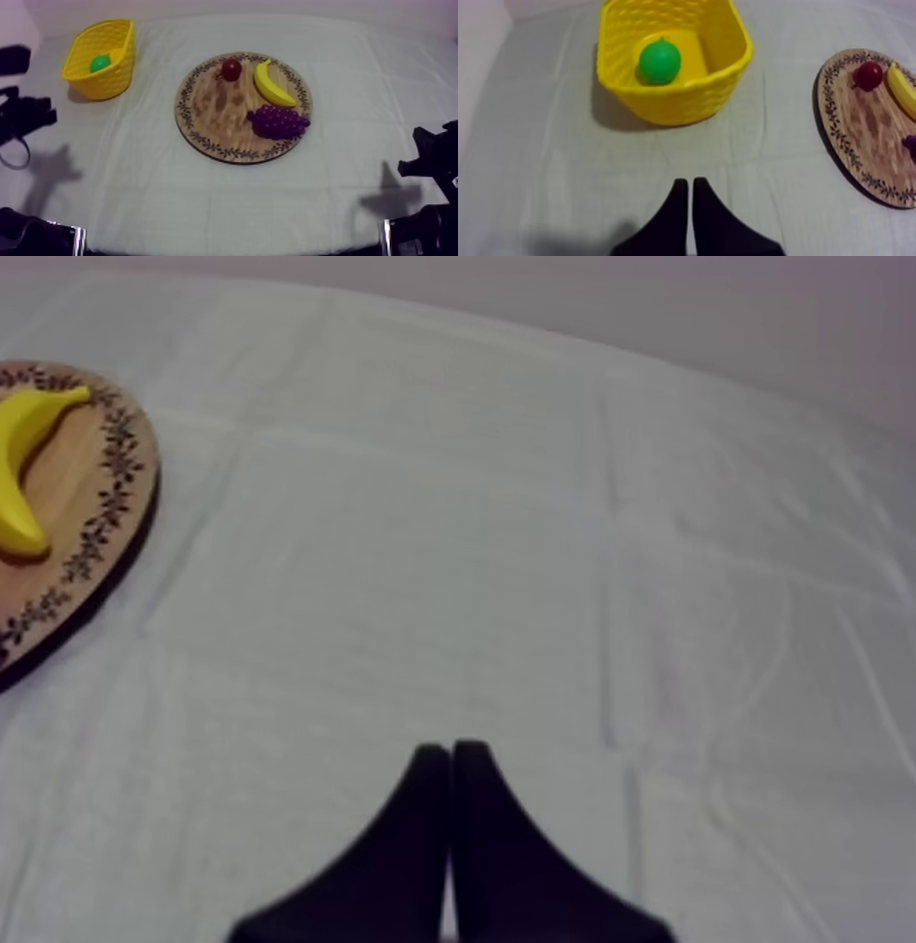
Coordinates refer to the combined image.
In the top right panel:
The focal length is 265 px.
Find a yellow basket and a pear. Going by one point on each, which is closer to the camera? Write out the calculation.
Yellow basket: pixel (683, 102), depth ≈ 30.9 cm
Pear: pixel (660, 62), depth ≈ 37.7 cm
Comparison: 30.9 < 37.7
Answer: yellow basket
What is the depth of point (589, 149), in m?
0.372
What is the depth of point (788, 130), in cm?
37.7
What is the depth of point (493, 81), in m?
0.449
